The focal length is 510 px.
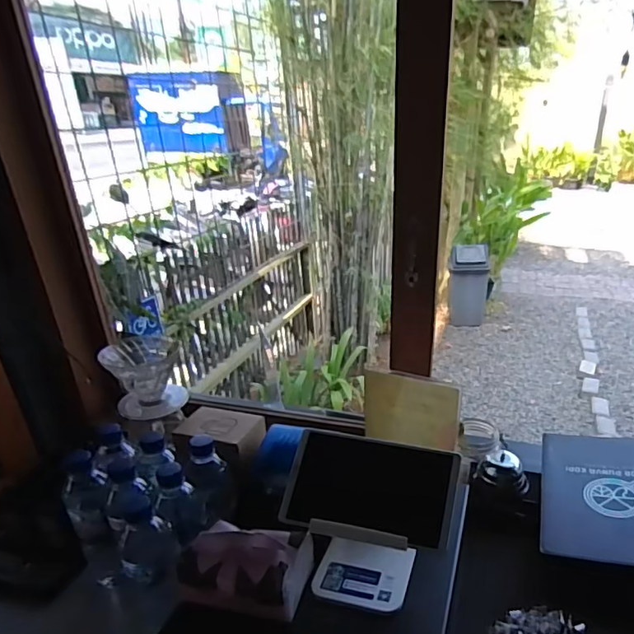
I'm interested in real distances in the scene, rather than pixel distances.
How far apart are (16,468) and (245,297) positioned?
207.1 cm

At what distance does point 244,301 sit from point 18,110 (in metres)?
2.04

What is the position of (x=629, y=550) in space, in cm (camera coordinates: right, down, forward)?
(45.4, 33.9, 63.3)

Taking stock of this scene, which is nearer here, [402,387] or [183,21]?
[402,387]

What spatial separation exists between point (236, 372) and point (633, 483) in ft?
7.72

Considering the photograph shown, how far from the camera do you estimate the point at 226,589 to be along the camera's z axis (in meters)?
0.58

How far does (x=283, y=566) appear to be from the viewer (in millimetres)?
573

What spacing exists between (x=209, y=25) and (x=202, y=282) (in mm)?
1088

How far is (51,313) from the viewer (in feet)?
3.36

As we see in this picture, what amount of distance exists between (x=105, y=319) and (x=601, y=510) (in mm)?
991

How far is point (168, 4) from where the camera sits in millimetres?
2240

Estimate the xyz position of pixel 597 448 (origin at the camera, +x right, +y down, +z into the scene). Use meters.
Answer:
(0.537, 0.252, 0.870)

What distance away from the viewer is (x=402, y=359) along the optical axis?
859mm

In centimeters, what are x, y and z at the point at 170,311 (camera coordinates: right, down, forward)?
(-60.5, 0.4, 235.0)

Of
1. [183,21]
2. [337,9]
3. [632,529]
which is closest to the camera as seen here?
[632,529]

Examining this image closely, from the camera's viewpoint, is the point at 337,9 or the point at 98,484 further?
the point at 337,9

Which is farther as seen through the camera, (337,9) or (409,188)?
(337,9)

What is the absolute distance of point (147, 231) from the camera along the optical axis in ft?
8.88

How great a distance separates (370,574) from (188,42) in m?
2.40

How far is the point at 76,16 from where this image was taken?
73.34 inches

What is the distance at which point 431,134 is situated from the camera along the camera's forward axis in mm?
734

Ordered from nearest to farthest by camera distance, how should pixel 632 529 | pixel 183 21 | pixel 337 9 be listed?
pixel 632 529
pixel 183 21
pixel 337 9

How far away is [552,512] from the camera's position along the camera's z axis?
72.8 centimetres
